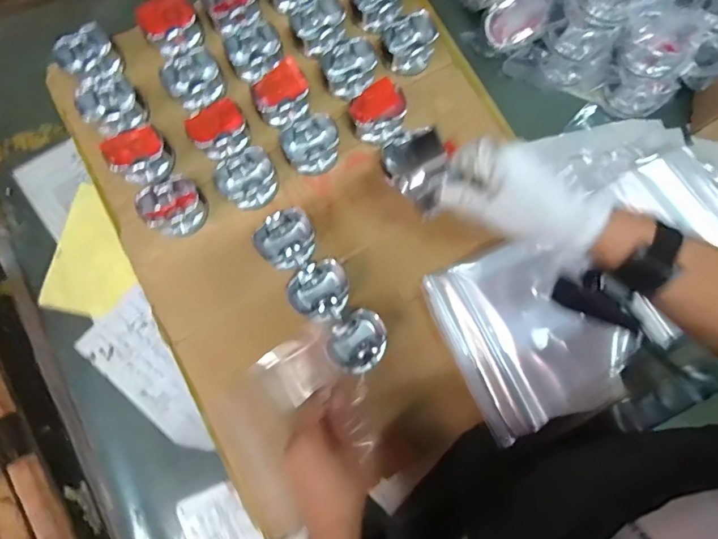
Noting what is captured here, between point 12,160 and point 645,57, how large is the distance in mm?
786

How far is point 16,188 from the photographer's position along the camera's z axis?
0.55 metres

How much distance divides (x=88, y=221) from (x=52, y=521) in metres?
0.90

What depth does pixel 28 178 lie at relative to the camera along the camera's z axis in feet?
1.79

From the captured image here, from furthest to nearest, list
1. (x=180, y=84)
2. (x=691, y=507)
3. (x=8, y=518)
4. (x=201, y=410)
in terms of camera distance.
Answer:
(x=8, y=518) → (x=180, y=84) → (x=201, y=410) → (x=691, y=507)

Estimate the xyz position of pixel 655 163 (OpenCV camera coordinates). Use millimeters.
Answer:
(379, -136, 552)

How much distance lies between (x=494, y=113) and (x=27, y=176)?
1.984ft

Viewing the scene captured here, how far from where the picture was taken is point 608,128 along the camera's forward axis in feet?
1.86

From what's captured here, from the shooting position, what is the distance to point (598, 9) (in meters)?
0.49

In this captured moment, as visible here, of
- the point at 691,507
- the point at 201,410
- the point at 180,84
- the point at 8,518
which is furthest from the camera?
the point at 8,518

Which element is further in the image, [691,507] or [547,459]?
[547,459]

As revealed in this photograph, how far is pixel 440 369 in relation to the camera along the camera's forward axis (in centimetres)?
49.9

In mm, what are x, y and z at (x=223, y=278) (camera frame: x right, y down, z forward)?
(-167, 12, 534)

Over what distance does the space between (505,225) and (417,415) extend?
257 millimetres

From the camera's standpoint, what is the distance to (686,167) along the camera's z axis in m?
0.56

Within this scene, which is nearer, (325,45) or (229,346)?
(229,346)

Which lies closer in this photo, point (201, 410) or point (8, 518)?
point (201, 410)

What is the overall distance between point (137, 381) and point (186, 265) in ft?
0.48

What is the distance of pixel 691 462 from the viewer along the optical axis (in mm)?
473

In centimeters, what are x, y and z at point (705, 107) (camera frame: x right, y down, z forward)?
(44.6, -20.8, 55.7)

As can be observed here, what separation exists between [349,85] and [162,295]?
348 millimetres

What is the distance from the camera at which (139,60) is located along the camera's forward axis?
1.849 feet

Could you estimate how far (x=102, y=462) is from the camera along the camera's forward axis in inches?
18.19
